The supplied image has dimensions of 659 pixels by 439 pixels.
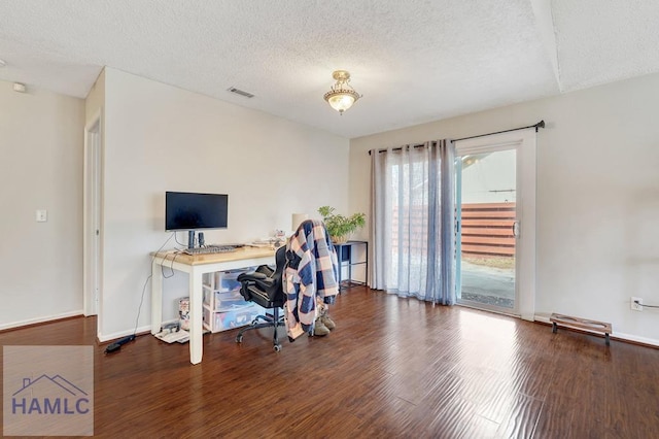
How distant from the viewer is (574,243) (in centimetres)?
315

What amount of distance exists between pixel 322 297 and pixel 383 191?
2.54 m

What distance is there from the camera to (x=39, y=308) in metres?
3.17

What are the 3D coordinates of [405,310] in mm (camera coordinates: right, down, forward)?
(946, 1139, 3752)

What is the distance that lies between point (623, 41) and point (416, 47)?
5.27ft

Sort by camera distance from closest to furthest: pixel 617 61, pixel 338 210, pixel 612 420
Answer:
pixel 612 420, pixel 617 61, pixel 338 210

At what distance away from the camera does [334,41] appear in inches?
91.3

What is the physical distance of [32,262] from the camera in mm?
3127

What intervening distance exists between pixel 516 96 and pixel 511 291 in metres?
2.28

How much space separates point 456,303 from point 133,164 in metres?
4.11

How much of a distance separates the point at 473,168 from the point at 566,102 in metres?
1.16

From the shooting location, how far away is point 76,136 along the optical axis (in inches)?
133

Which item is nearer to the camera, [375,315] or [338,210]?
[375,315]

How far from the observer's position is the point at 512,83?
9.94 feet

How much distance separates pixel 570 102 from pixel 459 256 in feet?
6.95

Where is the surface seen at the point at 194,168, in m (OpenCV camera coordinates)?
(-1.47, -0.55, 3.26)

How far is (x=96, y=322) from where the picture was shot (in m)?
3.27

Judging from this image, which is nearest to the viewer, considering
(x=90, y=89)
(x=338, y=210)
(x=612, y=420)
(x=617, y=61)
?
(x=612, y=420)

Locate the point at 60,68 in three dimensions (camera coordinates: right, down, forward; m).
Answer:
(-2.47, -1.38, 2.76)

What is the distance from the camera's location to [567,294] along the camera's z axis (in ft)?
10.5

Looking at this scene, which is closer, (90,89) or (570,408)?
(570,408)

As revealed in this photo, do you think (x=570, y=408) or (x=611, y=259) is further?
(x=611, y=259)

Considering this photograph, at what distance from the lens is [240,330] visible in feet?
10.1
